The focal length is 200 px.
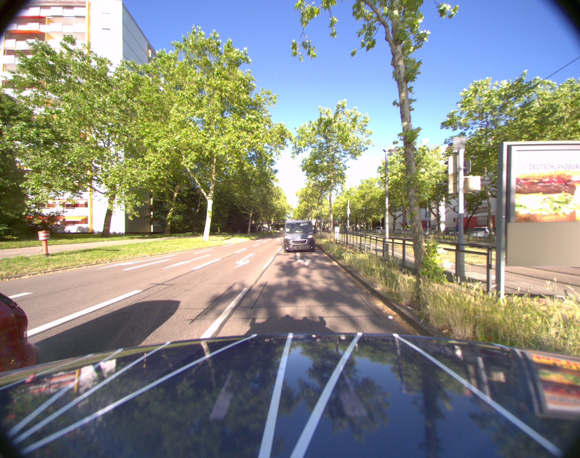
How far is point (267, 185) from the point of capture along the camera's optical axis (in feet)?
87.0

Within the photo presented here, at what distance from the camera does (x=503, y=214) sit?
3.21 metres

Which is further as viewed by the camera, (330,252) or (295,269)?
(330,252)

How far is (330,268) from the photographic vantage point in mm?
8428

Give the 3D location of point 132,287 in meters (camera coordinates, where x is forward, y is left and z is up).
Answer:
(6.53, 5.09, -1.79)

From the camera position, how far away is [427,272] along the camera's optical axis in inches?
157

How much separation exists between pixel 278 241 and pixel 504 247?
23880 mm

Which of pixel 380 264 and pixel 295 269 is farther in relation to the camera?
pixel 295 269

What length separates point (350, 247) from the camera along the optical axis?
1303cm

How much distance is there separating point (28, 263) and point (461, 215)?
16377 mm

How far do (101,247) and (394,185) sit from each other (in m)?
36.1

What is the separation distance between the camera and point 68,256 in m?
10.8

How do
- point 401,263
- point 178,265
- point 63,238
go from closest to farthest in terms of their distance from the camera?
point 401,263, point 178,265, point 63,238

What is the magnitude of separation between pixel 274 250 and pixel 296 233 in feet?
11.8

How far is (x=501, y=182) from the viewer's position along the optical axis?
3283mm

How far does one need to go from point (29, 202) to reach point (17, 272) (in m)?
10.6

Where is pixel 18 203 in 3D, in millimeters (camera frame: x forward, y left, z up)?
(15505, 20758, 2112)

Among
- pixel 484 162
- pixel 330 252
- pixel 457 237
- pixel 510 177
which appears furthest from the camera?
pixel 484 162

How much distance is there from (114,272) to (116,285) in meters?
2.96

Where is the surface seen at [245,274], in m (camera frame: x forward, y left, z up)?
(7.98, 1.78, -1.68)

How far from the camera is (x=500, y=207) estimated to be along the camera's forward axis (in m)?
3.26

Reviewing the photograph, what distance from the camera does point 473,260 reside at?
385cm

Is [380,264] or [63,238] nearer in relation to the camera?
[380,264]
